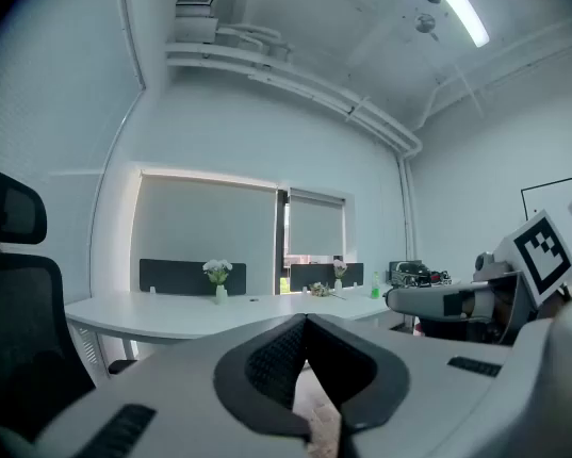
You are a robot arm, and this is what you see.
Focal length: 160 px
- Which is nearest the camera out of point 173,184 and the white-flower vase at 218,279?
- I'd say the white-flower vase at 218,279.
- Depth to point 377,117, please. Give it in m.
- About 1.67m from the camera.
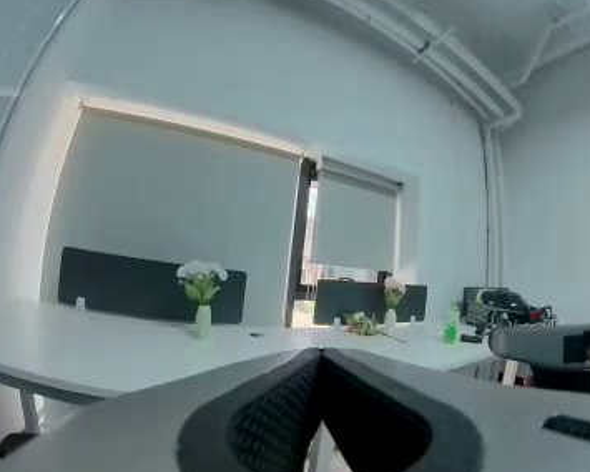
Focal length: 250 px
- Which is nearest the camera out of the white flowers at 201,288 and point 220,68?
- I'd say the white flowers at 201,288.
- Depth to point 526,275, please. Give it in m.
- About 1.75m from the camera.
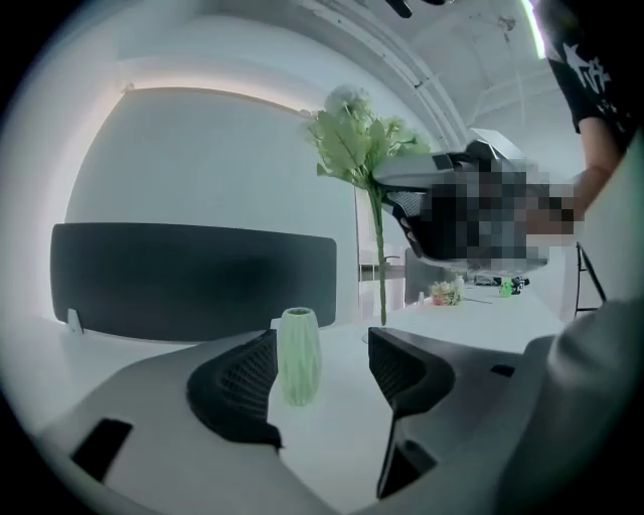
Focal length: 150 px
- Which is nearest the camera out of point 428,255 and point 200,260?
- I'd say point 428,255.
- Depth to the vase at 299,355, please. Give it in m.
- About 0.15m from the camera.
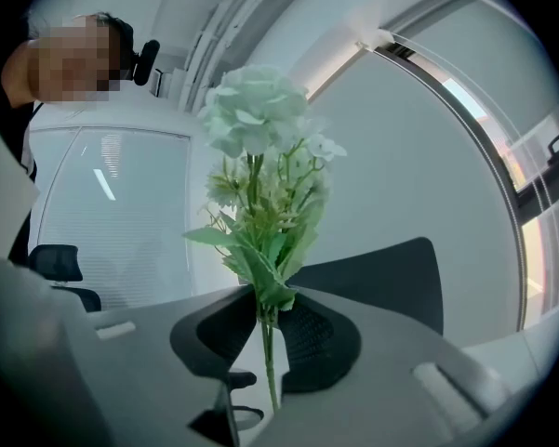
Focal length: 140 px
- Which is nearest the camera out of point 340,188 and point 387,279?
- I'd say point 387,279.
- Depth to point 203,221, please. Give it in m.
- About 0.94m from the camera.
